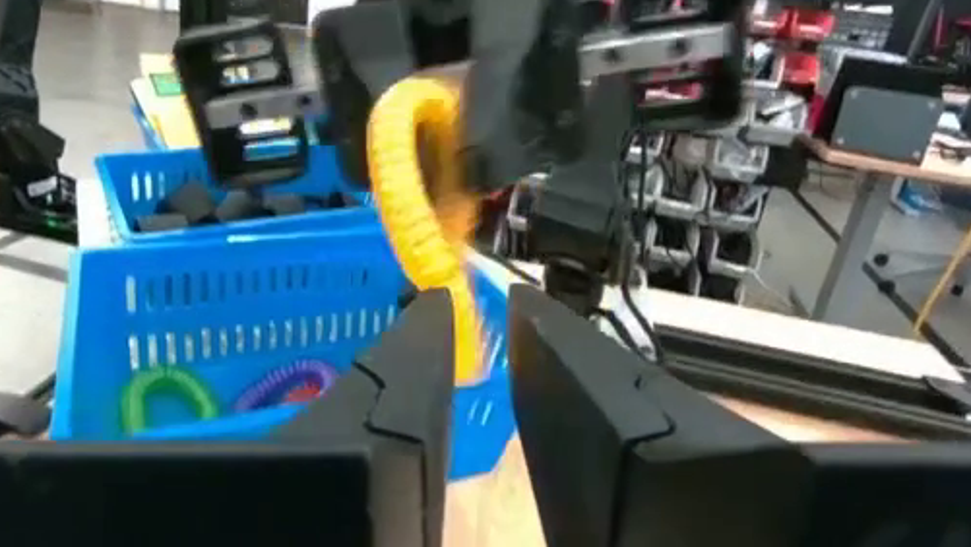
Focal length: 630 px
how far till the fingertips are even with the blue tray at (225, 307)
A: 46 cm B: 13 cm C: 24 cm D: 7 cm
B: 13 cm
Checking alignment with the blue tray at (225, 307): does the arm go left or right?
A: right B: left
B: left
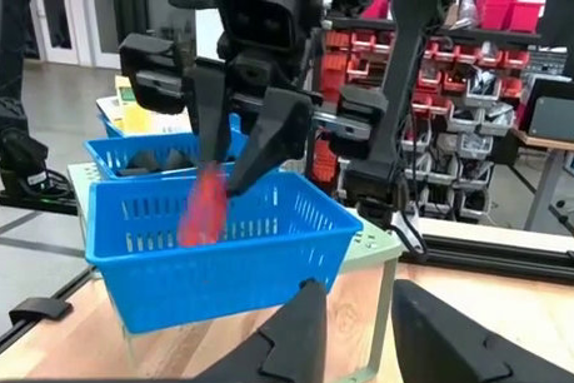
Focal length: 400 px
how far till the fingertips are even with the blue tray at (175, 285)
A: 9 cm B: 5 cm C: 3 cm
A: 9 cm
Checking alignment with the blue tray at (175, 285): does the arm go left or right?
A: right B: left
B: left
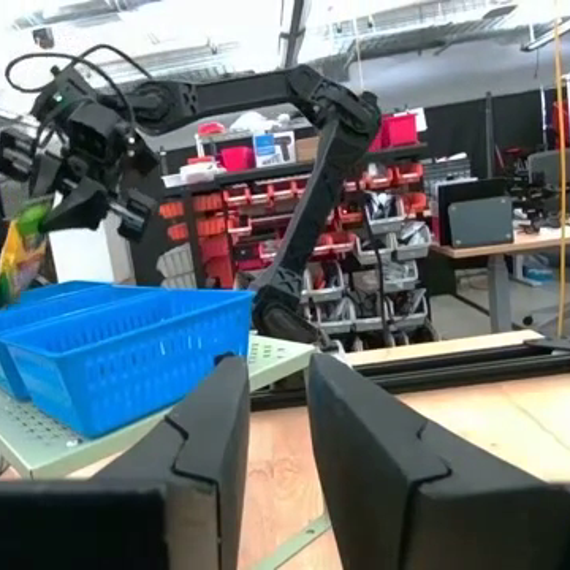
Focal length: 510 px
how far till the fingertips are even with the pale green perforated metal stand at (45, 450)
A: 15 cm B: 5 cm C: 8 cm D: 26 cm
A: 15 cm
Checking alignment with the pale green perforated metal stand at (45, 450): does the arm go left or right?
A: left B: right
A: left
